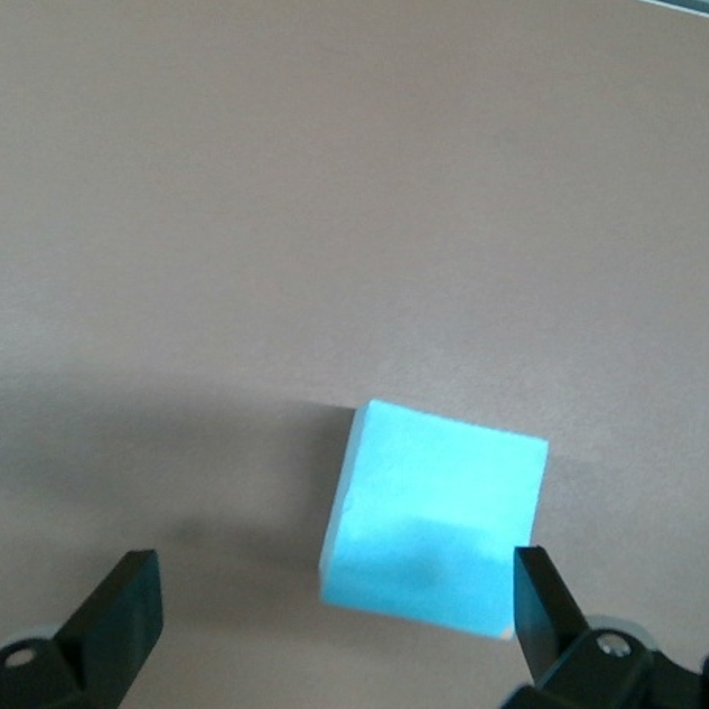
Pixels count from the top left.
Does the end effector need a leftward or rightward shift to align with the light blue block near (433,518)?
Right.
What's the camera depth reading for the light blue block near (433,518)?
18 cm.
